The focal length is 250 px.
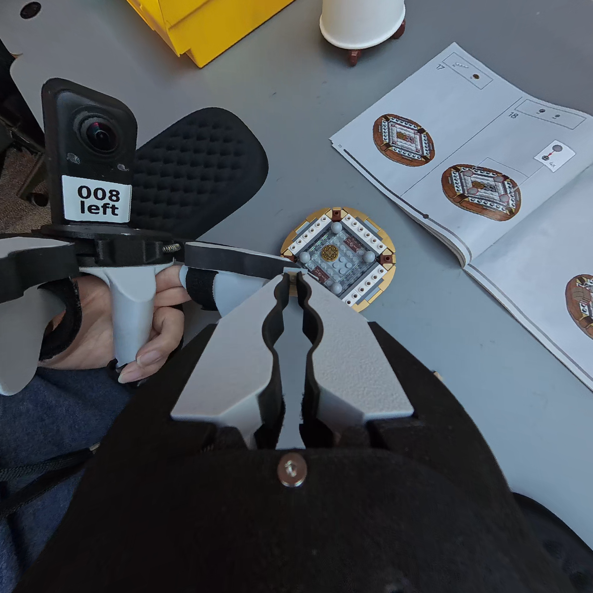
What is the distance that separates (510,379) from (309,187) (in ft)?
0.831

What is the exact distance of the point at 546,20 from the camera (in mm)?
268

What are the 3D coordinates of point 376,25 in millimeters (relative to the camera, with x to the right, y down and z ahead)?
(82, -278, 255)

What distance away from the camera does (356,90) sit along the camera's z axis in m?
0.281

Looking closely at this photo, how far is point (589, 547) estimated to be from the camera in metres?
0.173

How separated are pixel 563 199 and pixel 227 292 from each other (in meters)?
0.310

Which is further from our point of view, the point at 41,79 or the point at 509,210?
the point at 41,79

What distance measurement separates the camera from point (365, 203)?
253 millimetres

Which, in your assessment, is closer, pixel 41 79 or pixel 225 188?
pixel 225 188

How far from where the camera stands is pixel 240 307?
0.104 m

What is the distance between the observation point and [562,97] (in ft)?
0.815

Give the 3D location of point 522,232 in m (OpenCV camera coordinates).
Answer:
(0.206, -0.058, 0.227)

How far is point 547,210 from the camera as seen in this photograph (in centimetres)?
22.8

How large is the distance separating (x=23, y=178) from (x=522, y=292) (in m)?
1.905

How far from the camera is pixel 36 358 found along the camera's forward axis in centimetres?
11.4

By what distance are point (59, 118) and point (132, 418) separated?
0.586 ft

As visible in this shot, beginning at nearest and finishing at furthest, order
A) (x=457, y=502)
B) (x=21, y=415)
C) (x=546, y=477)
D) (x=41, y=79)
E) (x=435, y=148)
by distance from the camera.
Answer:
(x=457, y=502), (x=21, y=415), (x=546, y=477), (x=435, y=148), (x=41, y=79)
